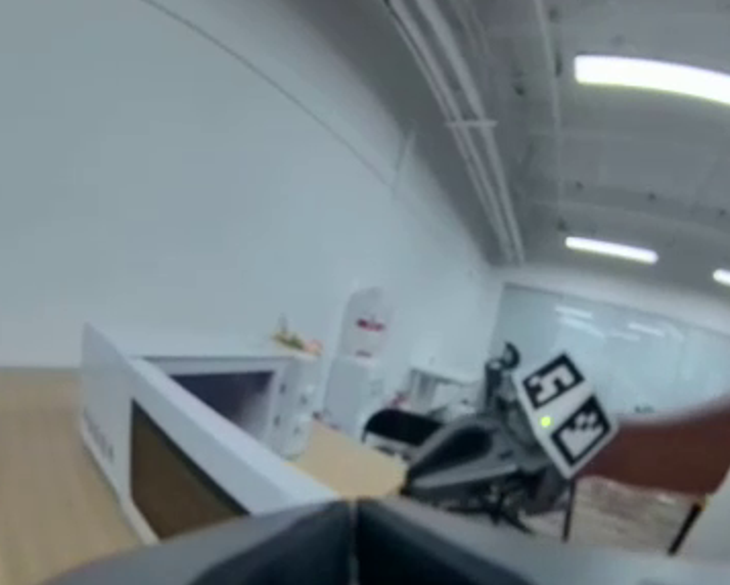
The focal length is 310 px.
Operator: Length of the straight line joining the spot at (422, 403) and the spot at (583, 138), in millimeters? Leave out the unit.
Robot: 3663
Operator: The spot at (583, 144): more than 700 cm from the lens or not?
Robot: No
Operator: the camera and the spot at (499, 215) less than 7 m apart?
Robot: Yes
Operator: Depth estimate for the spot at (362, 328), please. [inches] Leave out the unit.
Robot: 78.8
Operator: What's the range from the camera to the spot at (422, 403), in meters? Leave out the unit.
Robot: 3.505
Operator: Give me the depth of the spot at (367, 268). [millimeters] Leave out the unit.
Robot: 2232
